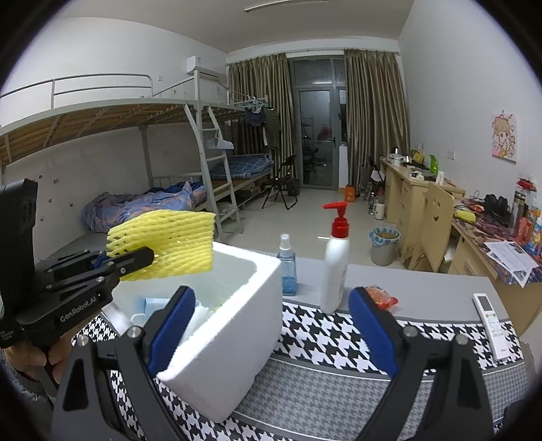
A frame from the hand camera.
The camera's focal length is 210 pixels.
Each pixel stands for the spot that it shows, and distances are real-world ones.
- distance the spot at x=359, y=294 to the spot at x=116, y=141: 9 feet
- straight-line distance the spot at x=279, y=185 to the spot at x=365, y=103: 7 feet
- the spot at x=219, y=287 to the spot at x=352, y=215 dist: 9 feet
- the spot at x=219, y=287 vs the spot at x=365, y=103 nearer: the spot at x=219, y=287
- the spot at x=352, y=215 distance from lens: 9 feet
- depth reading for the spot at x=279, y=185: 10 feet
